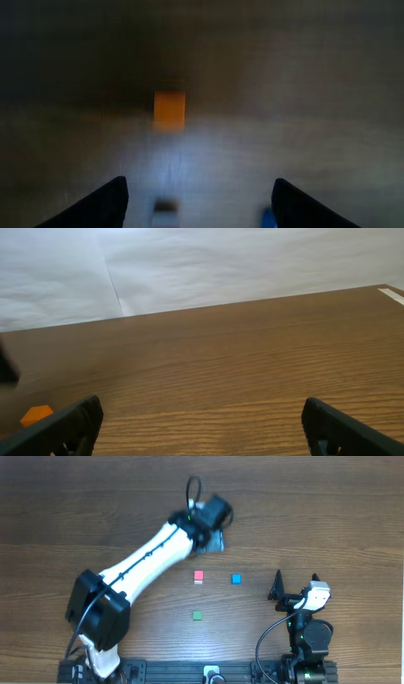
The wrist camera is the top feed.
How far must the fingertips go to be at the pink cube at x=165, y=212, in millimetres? 132 mm in a straight line.
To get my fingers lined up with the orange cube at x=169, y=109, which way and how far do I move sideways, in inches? 1.2 in to the left to line up with the orange cube at x=169, y=109.
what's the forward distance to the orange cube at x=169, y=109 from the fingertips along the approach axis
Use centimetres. Estimated 8.7 cm.
